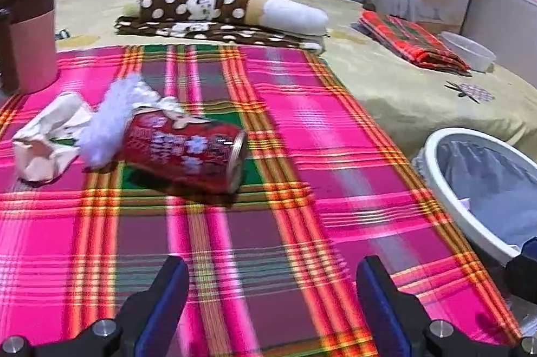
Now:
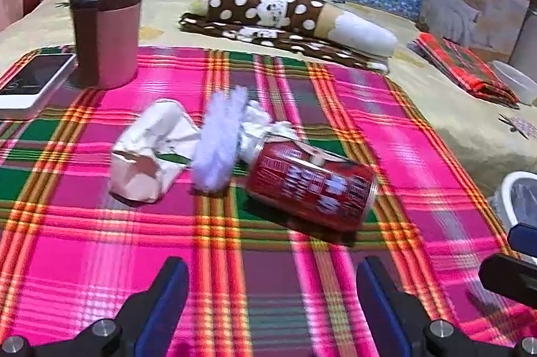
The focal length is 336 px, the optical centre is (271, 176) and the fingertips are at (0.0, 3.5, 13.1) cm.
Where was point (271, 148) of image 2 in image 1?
[140, 119]
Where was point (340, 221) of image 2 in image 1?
[209, 181]
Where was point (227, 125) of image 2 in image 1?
[115, 107]
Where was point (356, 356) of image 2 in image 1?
[220, 313]
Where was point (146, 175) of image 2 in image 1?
[42, 158]
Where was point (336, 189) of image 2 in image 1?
[197, 149]
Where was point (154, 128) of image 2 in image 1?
[49, 116]
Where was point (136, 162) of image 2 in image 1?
[31, 147]
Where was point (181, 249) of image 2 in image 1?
[67, 219]
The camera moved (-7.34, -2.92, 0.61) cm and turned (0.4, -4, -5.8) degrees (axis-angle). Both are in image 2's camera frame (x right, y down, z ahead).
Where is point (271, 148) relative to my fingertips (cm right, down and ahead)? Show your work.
In image 1: (140, 119)
Lens distortion: too large to triangulate
Depth by eye ≈ 22.4 cm
Right of the camera = (x − centre x) × depth / focal length = (271 − 271) × 22.4 / 336 = 0.0 cm
Down from the camera = (y − centre y) × depth / focal length = (148 − 176) × 22.4 / 336 = -1.9 cm
Offset = (right, down, depth) − fingertips = (0.0, -1.9, 22.4) − (0.0, 3.5, 13.1) = (0.0, -5.4, 9.3) cm
Between the fingers? no
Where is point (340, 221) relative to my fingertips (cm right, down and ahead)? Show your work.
In image 1: (209, 181)
Lens distortion: small
With the camera's turn undone = (209, 181) rotated by (-0.4, 4, 5.8) degrees = (233, 178)
Shift in x = 233 − 340 = -107 px
Pixels from centre = 233 − 271 = -38 px
Depth = (focal length × move right − pixels from centre × move ahead) / shift = (336 × (-7.34) − (-38) × 0.61) / (-107) = (-2466.24 − (-23.18)) / (-107) = -2443.06 / (-107) = 22.8 cm
Right of the camera = (x − centre x) × depth / focal length = (340 − 271) × 22.8 / 336 = 4.7 cm
Down from the camera = (y − centre y) × depth / focal length = (221 − 176) × 22.8 / 336 = 3.1 cm
Offset = (right, down, depth) − fingertips = (4.7, 3.1, 22.8) − (0.0, 3.5, 13.1) = (4.7, -0.4, 9.7) cm
Between the fingers? no
